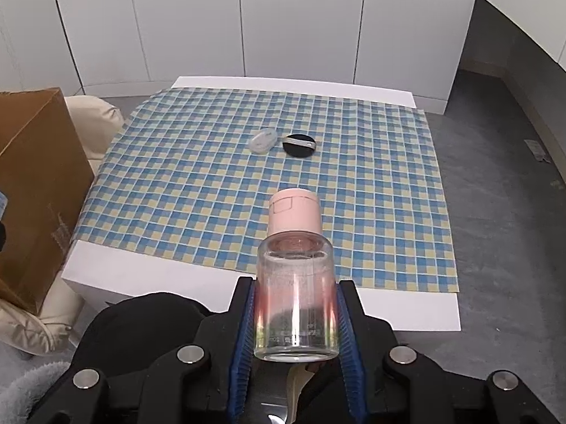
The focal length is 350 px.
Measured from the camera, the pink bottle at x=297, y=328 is 10.4 cm away.
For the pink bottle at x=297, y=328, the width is 2.6 cm.
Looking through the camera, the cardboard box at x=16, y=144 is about 34.7 cm away.
